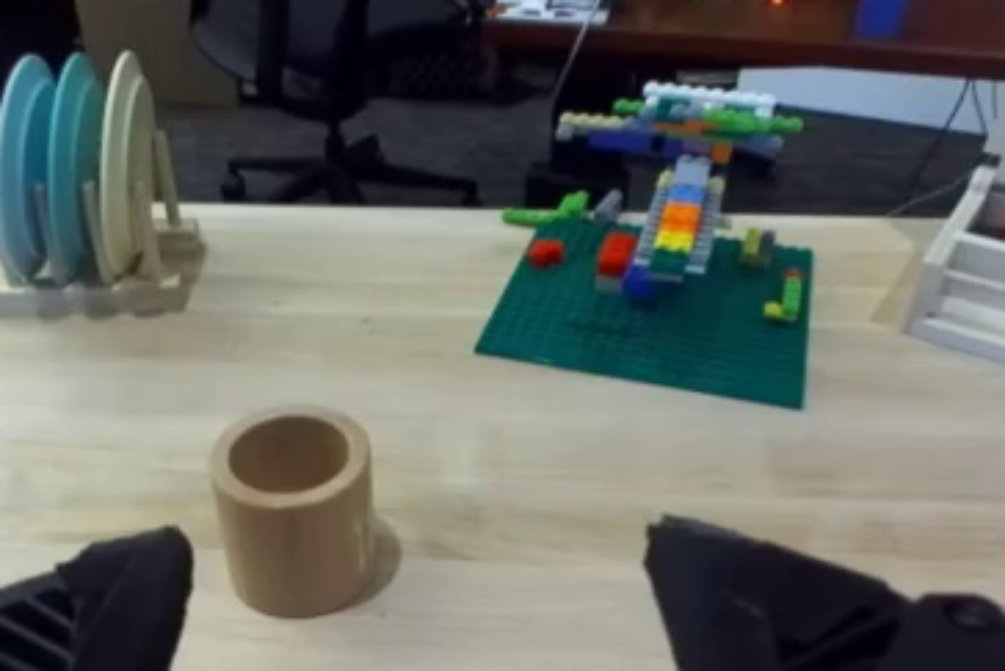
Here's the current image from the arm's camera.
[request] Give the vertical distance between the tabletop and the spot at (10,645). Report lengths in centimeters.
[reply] 19.3 cm.
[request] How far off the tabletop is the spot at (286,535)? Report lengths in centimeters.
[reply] 4.4 cm.
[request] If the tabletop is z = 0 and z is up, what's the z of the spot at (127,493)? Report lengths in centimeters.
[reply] 0.0 cm.
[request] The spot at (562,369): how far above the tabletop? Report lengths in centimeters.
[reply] 0.0 cm.
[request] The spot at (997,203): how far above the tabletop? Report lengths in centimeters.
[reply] 3.6 cm.
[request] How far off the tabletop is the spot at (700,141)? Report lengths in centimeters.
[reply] 8.7 cm.
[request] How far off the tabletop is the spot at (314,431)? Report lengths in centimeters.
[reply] 5.3 cm.
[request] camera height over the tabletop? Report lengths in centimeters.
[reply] 28.6 cm.
